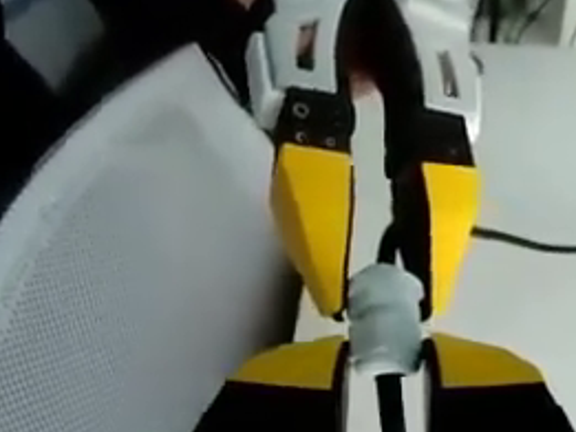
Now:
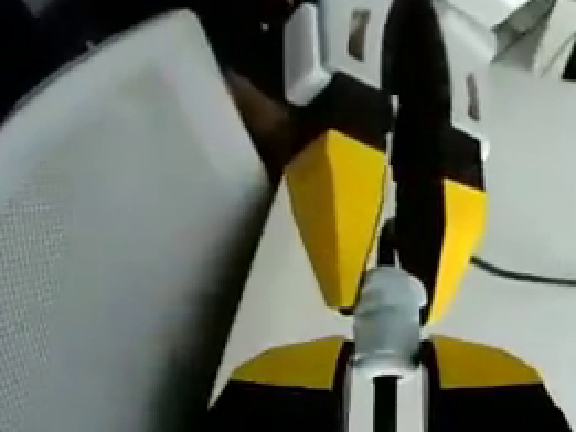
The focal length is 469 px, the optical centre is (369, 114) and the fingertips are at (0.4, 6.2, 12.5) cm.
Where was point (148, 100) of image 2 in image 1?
[171, 136]
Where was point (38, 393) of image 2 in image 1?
[100, 428]
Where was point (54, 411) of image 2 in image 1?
out of view
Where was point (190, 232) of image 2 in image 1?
[240, 255]
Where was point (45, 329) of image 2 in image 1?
[100, 365]
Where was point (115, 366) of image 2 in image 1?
[179, 393]
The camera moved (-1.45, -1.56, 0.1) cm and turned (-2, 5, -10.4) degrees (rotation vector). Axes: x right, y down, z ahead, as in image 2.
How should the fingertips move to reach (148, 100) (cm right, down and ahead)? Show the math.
Same point in image 1: (171, 136)
Lens distortion: too large to triangulate
Depth ~ 31.9 cm
Right of the camera ~ -16.3 cm
Down from the camera ~ -1.0 cm
Offset = (right, down, depth) - fingertips = (-16.3, -1.0, 31.9) - (0.4, 6.2, 12.5) = (-16.7, -7.2, 19.4) cm
Between the fingers? no
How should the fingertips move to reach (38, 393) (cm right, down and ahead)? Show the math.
Same point in image 1: (100, 428)
Lens distortion: too large to triangulate
Depth ~ 17.9 cm
Right of the camera ~ -18.8 cm
Down from the camera ~ 15.9 cm
Offset = (right, down, depth) - fingertips = (-18.8, 15.9, 17.9) - (0.4, 6.2, 12.5) = (-19.2, 9.7, 5.4) cm
Between the fingers? no
